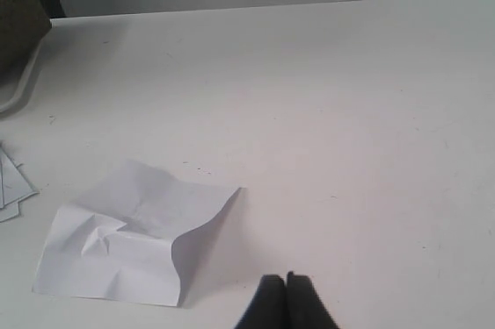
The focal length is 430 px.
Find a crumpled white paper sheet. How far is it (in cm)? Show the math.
Position in the image: (132, 232)
Opposite edges: (54, 218), (200, 255)
Apparent span = √((200 − 54)² + (255 − 218)²) = 151 px
Physical span ≈ 10.8 cm
Depth = focal length × physical span / apparent span = 430 × 10.8 / 151 = 30.8 cm
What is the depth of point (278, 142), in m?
0.40
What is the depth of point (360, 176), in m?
0.36
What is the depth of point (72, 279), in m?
0.29
